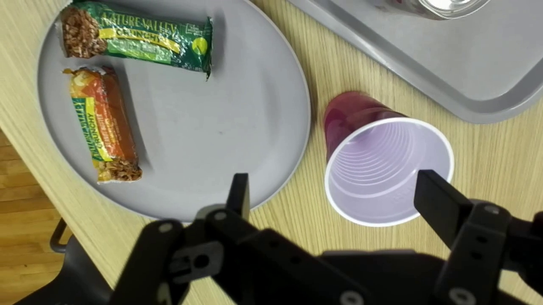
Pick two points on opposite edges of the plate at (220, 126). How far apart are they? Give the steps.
Real size ≈ 26.5 cm
Edges: (41, 111), (310, 111)
Apparent size = 310 - 41 = 269 px
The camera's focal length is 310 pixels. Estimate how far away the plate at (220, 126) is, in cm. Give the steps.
Distance = focal length × real size / apparent size = 310 × 26.5 / 269 = 30.5 cm
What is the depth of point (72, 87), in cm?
27.8
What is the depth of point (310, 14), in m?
0.261
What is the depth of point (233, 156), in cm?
34.4
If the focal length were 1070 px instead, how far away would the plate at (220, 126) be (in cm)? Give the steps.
Distance = focal length × real size / apparent size = 1070 × 26.5 / 269 = 105.4 cm
